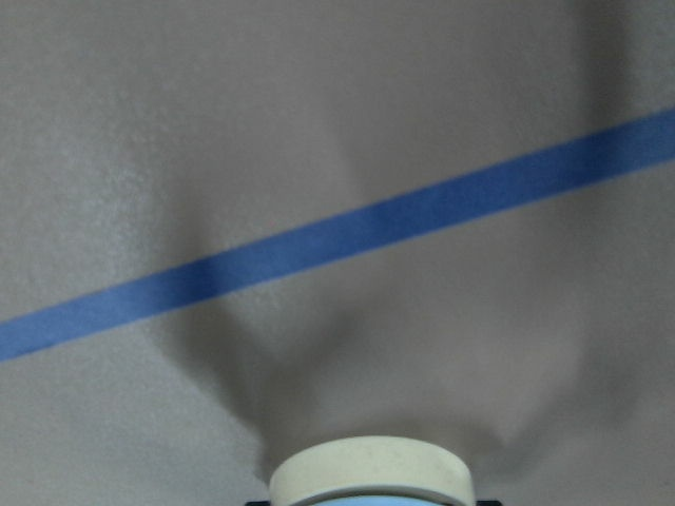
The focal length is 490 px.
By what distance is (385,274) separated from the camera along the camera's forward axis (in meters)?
0.100

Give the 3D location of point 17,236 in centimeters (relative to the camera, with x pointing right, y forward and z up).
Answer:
(-6.0, 9.1, 0.3)

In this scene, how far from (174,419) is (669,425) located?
5.40 inches

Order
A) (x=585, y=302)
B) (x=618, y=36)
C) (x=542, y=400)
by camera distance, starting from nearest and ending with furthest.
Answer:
(x=618, y=36) < (x=585, y=302) < (x=542, y=400)

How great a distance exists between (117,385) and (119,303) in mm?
29

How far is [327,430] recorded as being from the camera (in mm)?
134

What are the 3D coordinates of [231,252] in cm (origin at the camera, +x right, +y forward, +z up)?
(-2.1, 9.5, 0.1)

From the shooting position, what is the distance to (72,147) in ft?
0.262

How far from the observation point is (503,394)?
0.126 metres

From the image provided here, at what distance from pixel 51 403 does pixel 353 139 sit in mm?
103

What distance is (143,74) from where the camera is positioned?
7.3 centimetres

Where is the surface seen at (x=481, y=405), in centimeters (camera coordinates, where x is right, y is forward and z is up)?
(3.8, 12.9, -4.0)

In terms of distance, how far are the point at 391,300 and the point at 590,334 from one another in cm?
4.8

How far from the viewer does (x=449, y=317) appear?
0.108m

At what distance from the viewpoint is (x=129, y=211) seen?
88mm

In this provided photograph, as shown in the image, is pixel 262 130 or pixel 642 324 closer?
pixel 262 130

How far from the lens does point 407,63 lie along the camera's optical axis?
0.240 ft

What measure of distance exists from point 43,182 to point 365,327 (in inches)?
2.69

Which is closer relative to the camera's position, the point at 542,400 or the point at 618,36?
the point at 618,36

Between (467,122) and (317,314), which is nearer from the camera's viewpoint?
(467,122)

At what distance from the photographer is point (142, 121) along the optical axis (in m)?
0.077

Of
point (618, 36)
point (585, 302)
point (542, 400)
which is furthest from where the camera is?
point (542, 400)

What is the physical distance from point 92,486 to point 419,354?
0.363 feet
